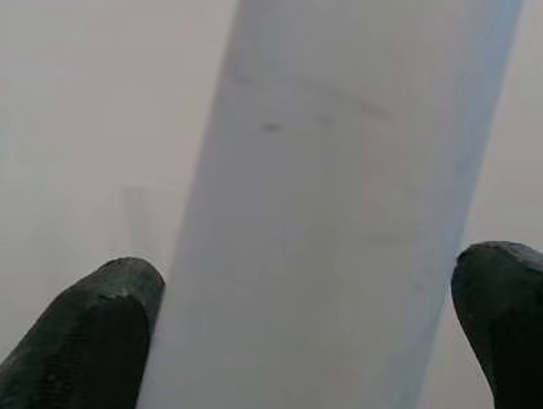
**How far into the scene is the point at 515,385, counting from the camera? Answer in cm.**
I'd estimate 7.8 centimeters.

**The point at 502,325 is how far from the camera? Answer in cm.**
About 8.2 centimeters from the camera.

**Tell me the distance between the point at 515,385 and the point at 479,303. Answer in cm.**
~1.5 centimeters

**the point at 479,303 vs the point at 59,408, which is further away**
That would be the point at 479,303.

